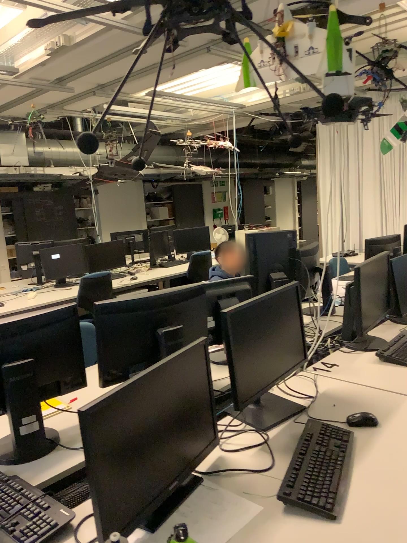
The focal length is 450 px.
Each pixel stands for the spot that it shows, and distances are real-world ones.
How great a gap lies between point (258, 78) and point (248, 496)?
1343 mm

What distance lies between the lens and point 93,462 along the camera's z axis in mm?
1058

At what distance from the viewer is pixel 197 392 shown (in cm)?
146

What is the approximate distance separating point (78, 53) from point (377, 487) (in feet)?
12.0

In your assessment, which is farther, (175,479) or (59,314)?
(59,314)

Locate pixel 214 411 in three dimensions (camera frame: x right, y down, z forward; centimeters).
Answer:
(4, 51, 157)

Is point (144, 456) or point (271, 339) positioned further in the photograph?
point (271, 339)

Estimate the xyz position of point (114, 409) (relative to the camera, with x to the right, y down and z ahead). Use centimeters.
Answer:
(-22, 36, 112)

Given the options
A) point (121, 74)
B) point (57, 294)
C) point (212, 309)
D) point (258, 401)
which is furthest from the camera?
point (57, 294)

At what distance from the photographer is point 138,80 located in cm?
450

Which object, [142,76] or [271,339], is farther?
[142,76]

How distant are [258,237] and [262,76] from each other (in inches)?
51.0

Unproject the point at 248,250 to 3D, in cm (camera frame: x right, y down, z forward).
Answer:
(28, -9, 274)

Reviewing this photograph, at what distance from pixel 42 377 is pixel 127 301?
431 mm

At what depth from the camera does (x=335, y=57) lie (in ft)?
4.69

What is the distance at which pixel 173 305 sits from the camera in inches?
77.8

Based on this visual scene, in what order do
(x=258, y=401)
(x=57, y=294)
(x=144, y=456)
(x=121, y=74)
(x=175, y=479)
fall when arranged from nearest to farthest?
(x=144, y=456), (x=175, y=479), (x=258, y=401), (x=121, y=74), (x=57, y=294)

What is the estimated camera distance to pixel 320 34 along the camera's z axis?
1.49m

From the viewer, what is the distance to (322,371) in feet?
7.09

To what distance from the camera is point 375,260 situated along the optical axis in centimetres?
257

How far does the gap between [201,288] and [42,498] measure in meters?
1.18

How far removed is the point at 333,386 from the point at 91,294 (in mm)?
3078

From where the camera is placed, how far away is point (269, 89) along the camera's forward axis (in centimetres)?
165
